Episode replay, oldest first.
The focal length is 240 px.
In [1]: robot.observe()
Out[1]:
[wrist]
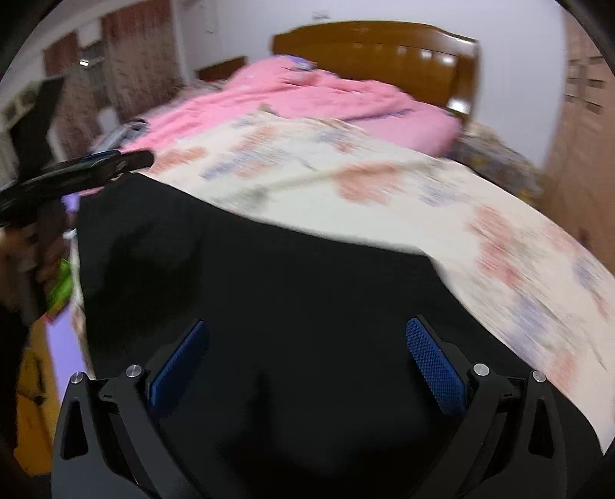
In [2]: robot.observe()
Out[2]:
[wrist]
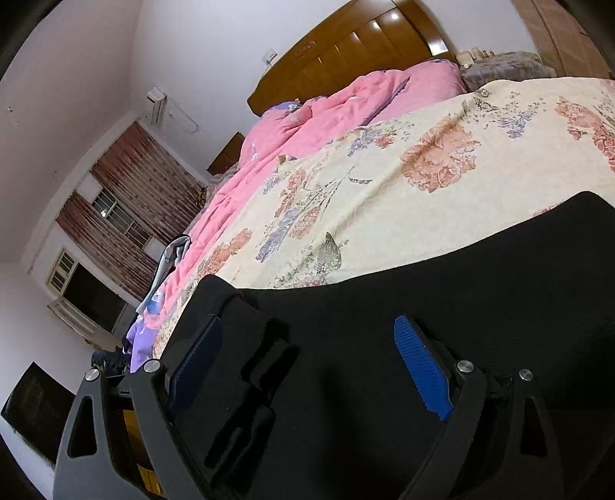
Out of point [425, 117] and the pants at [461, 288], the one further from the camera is point [425, 117].
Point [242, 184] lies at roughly 1114 mm from the camera.
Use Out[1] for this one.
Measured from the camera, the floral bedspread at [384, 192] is 288 mm away.
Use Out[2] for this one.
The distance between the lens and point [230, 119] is 2350 mm.
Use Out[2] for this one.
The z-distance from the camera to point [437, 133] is 209 mm.
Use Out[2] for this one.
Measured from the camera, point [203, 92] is 2119 mm away.
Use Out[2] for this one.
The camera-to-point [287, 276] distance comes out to 253 mm.
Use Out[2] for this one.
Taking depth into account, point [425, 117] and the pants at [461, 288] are 273 mm apart.
